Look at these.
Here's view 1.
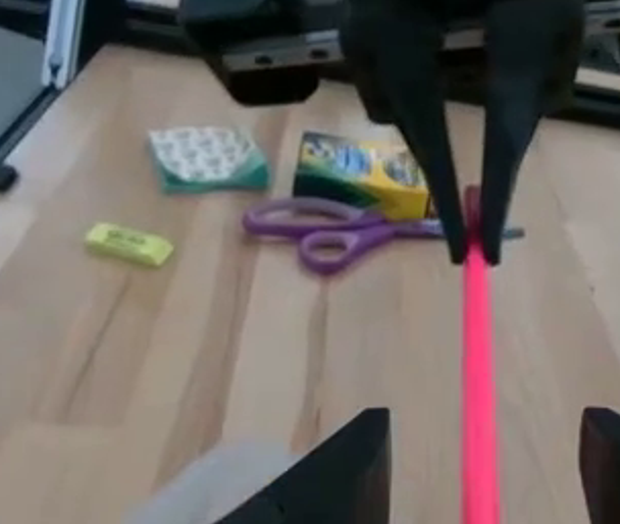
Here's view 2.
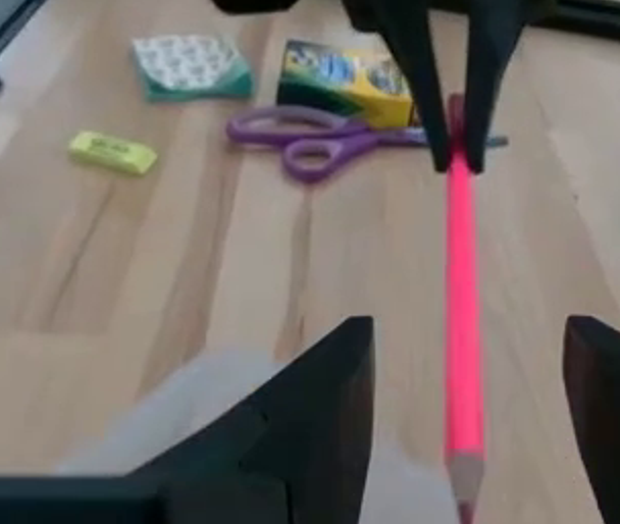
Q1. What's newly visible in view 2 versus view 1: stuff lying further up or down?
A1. down

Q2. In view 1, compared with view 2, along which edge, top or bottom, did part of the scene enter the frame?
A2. top

